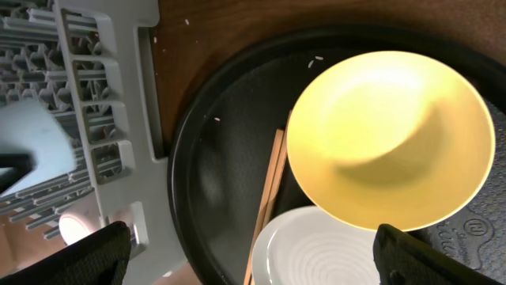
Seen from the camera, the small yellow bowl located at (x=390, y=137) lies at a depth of 20 centimeters.
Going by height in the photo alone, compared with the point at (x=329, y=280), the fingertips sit higher.
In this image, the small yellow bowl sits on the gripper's right.
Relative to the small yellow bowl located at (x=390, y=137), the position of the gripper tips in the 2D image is lower.
